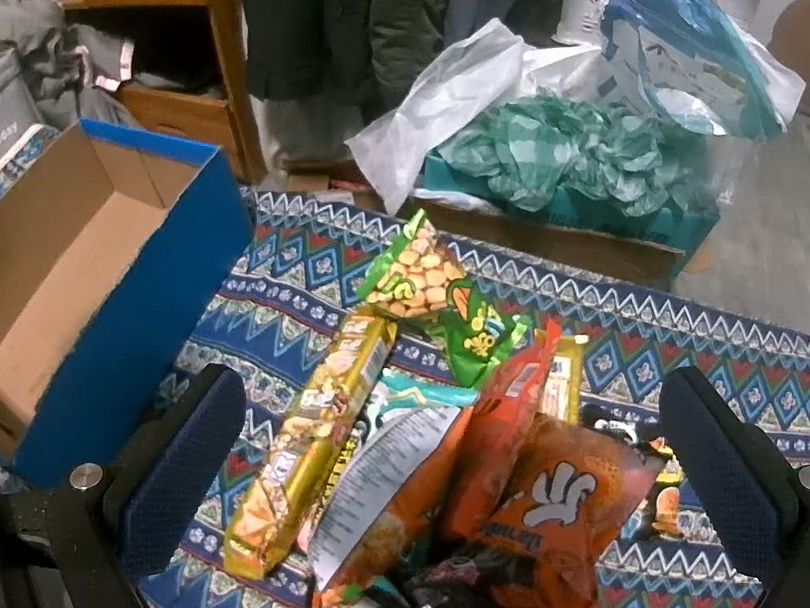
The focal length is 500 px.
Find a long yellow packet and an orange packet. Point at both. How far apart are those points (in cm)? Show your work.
Long yellow packet: at (302, 455), depth ~ 29.2 cm
Orange packet: at (505, 414), depth ~ 28.5 cm
Gap in the image plane ~ 13.4 cm
Depth gap = 29.2 - 28.5 = 0.7 cm
Straight-line distance = sqrt(gap in the image plane**2 + depth gap**2) = sqrt(13.4**2 + 0.7**2) = 13.4 cm
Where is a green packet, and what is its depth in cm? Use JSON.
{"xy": [473, 334], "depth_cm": 35.2}
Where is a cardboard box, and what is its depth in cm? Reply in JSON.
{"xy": [54, 323], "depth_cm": 37.4}
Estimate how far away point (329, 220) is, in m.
0.45
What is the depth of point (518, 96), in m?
0.56
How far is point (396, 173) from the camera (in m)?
0.57
